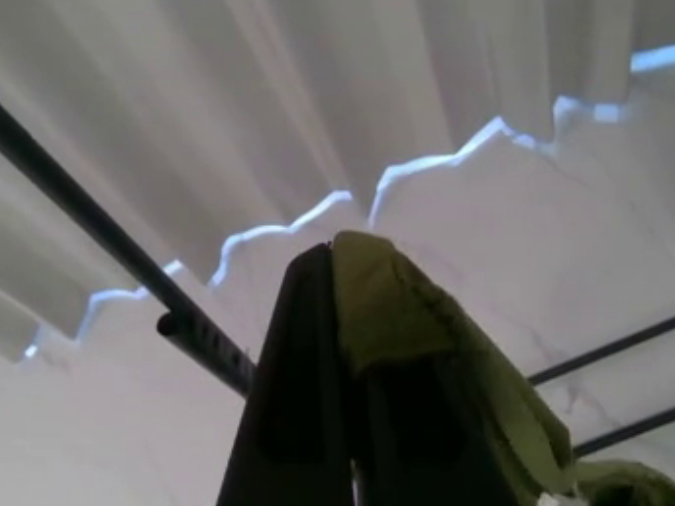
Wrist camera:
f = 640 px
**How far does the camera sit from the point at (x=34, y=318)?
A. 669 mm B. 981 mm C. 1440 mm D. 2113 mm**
C

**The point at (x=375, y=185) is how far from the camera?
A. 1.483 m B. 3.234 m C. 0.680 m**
A

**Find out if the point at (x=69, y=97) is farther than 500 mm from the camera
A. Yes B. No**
A

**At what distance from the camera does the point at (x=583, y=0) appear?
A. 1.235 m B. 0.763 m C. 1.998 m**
A

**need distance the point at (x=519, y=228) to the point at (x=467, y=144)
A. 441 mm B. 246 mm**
B

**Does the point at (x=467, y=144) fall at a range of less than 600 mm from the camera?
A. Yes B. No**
B

